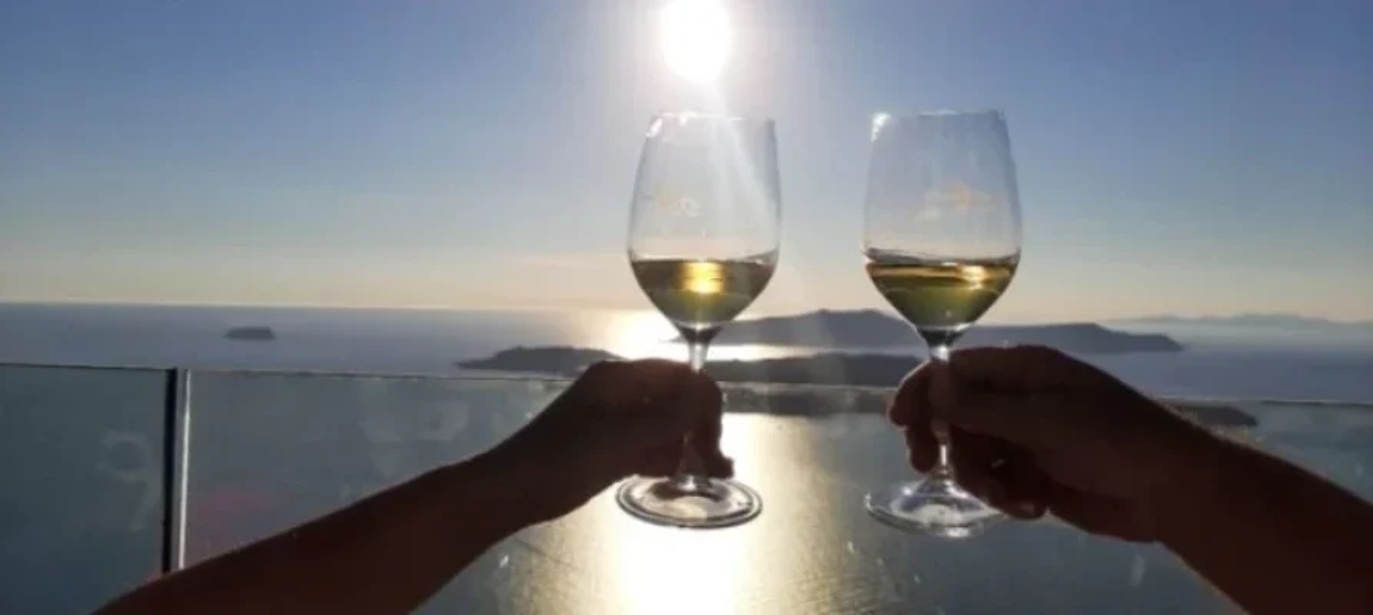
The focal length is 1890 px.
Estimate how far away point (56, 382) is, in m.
1.235
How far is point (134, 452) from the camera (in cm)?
123.3
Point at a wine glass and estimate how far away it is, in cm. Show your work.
Location: (941, 268)
Opposite edges: (932, 532), (944, 111)
Size in the image = √((944 - 932)² + (532 - 111)²) = 421 px
True size ≈ 21.0 cm
Distance from the camera = focal length × true size / size in the image = 1890 × 21.0 / 421 = 94.3 cm
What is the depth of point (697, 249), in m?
0.929
